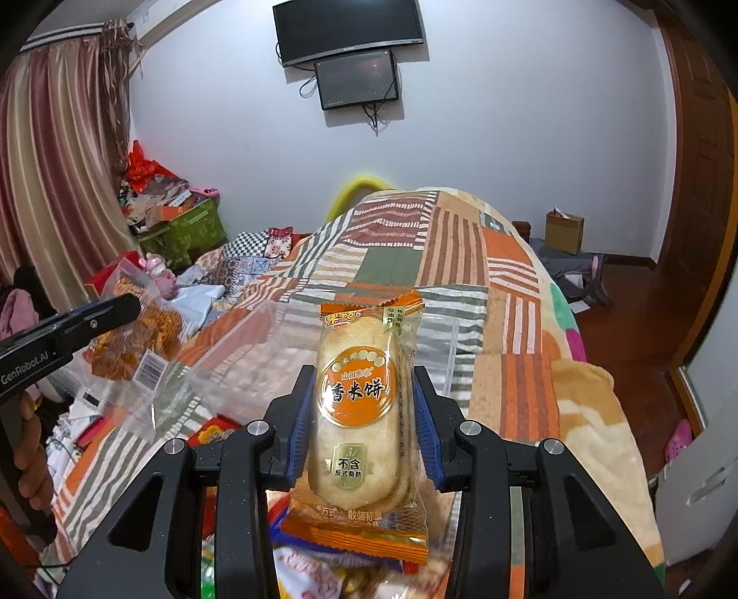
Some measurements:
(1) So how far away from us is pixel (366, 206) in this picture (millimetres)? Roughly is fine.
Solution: 676
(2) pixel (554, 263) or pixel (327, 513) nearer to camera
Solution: pixel (327, 513)
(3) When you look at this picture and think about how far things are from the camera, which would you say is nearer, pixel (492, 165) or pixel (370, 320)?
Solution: pixel (370, 320)
